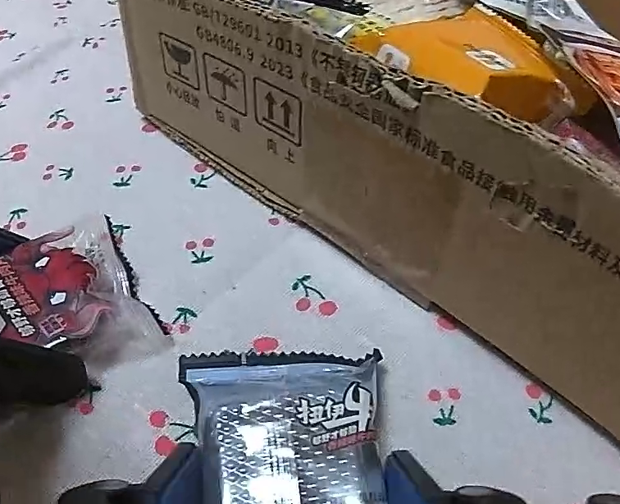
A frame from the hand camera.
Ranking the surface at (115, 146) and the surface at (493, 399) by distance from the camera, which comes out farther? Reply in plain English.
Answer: Between the surface at (493, 399) and the surface at (115, 146), the one that lies farther from the camera is the surface at (115, 146).
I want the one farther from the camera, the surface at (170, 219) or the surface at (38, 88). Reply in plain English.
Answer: Comparing the surface at (38, 88) and the surface at (170, 219), the more distant object is the surface at (38, 88).
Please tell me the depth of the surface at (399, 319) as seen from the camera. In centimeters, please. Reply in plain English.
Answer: The z-distance from the camera to the surface at (399, 319) is 19.6 centimeters.
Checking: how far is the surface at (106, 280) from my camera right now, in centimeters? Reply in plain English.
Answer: In this image, the depth of the surface at (106, 280) is roughly 18.5 centimeters.
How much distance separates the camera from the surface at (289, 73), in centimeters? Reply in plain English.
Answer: The distance between the camera and the surface at (289, 73) comes out to 17.5 centimeters.
